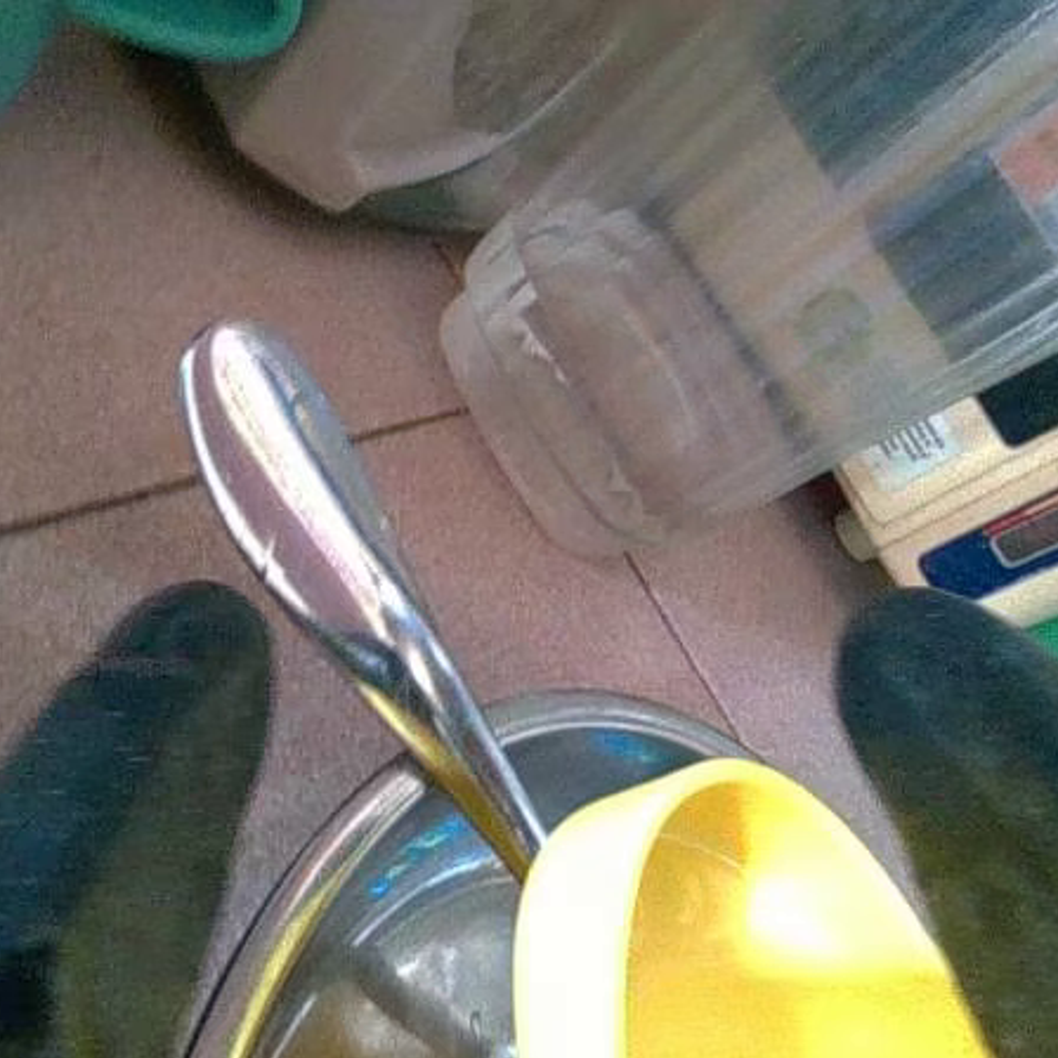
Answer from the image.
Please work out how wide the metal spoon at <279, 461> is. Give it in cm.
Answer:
1.3
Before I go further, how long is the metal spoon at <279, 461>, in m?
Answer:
0.059
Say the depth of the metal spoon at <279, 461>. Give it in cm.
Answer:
10.1
